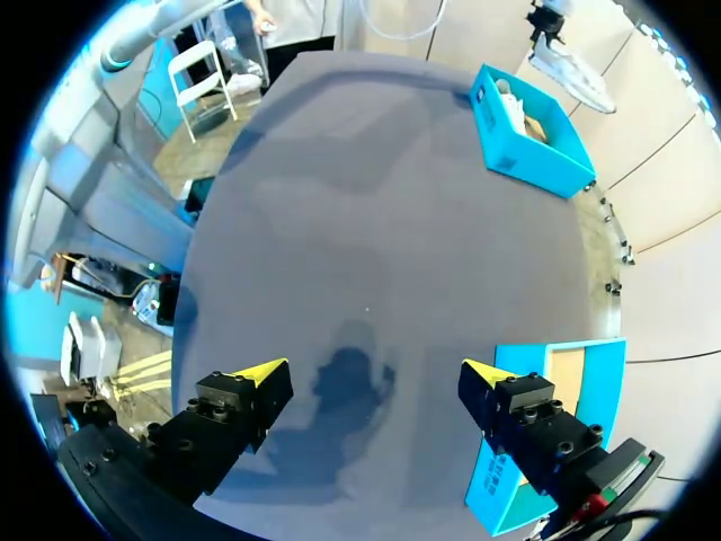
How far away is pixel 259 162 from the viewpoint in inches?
17.76

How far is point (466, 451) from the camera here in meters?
0.342

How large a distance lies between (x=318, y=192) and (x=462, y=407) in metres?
0.493

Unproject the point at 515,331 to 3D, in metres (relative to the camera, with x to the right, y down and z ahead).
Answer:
(0.275, 0.108, 0.403)

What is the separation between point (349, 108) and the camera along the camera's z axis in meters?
0.509

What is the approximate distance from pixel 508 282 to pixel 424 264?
18.3cm

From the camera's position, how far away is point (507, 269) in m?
0.432

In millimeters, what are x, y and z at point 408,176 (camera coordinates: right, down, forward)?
(67, -212, 464)

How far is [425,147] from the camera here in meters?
0.490

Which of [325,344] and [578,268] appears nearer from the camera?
[325,344]

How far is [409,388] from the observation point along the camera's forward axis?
0.369 m

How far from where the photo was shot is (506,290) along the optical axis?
421 millimetres

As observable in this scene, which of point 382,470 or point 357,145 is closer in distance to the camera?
point 382,470

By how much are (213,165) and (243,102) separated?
0.808m

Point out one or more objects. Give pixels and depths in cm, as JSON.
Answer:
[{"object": "dark mat", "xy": [372, 371], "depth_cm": 37.2}]

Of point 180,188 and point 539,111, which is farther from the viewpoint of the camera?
point 180,188

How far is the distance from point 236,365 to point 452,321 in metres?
0.397

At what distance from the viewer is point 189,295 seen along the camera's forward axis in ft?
1.216
